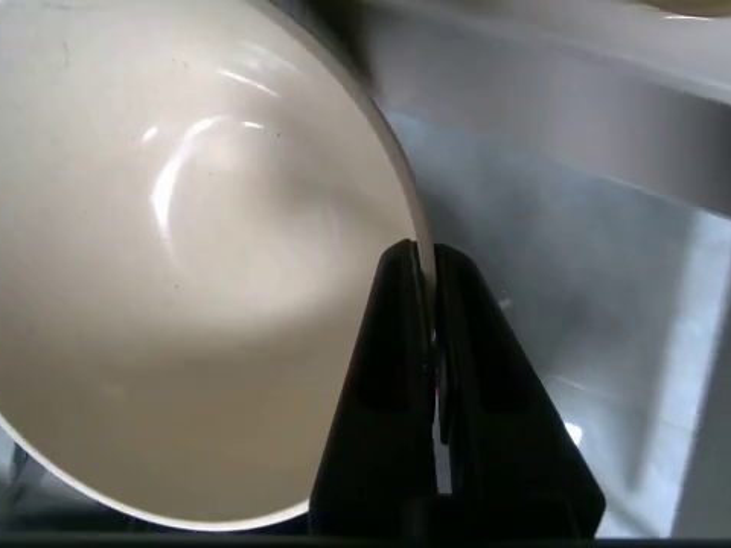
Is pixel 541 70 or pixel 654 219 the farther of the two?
pixel 654 219

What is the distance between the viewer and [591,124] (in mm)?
465

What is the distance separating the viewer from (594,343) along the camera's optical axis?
62.8 centimetres

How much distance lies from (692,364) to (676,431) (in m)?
0.09

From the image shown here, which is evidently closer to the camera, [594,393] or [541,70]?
[541,70]

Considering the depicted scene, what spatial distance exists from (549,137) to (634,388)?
34.6 cm

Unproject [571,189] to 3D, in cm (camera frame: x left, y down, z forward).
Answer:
(-26.1, -10.7, 61.7)

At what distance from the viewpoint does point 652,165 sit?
1.566ft

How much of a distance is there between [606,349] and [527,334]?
0.330 ft

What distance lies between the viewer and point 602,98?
1.427ft

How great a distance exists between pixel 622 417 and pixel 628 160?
33.7 cm

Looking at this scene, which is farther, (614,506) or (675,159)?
(614,506)

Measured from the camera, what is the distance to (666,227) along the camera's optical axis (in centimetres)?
59.5

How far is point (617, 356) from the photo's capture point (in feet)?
2.04

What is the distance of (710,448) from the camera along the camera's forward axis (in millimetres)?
475

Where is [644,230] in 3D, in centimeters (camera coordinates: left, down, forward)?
(-34.8, -5.4, 60.1)

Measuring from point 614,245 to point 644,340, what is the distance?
0.415 feet

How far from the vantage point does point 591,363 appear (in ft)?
2.06

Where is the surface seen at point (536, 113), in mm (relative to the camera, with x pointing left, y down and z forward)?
(-170, -160, 485)

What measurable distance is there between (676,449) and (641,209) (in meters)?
0.31

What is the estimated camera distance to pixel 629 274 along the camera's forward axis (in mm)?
611
